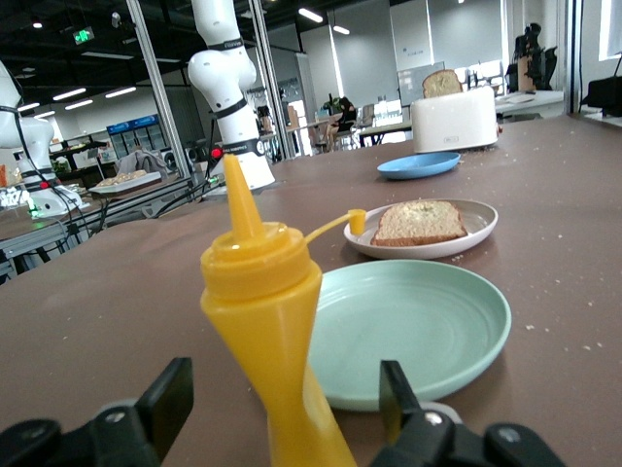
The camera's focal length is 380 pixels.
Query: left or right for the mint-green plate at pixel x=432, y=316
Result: right
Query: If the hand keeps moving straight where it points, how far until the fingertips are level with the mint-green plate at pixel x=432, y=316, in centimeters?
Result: 15.3
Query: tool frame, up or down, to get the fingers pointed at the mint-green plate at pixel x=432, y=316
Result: down
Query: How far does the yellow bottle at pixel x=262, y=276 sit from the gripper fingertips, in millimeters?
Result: 64
